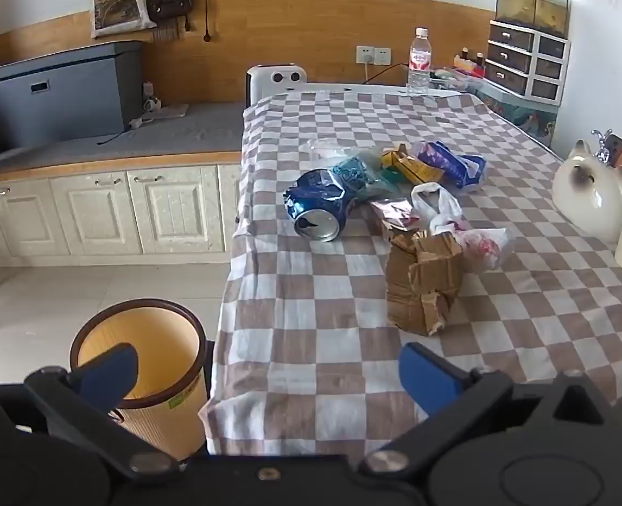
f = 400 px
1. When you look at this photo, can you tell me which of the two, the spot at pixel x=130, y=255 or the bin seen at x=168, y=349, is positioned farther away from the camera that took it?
spot at pixel x=130, y=255
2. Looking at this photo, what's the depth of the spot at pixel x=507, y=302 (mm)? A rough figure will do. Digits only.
397
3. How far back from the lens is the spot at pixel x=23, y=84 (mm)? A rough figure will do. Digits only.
1250
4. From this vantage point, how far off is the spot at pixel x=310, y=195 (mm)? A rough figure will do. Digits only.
462
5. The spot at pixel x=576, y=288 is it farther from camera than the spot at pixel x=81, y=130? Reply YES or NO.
NO
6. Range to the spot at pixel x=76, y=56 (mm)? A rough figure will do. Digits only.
1242
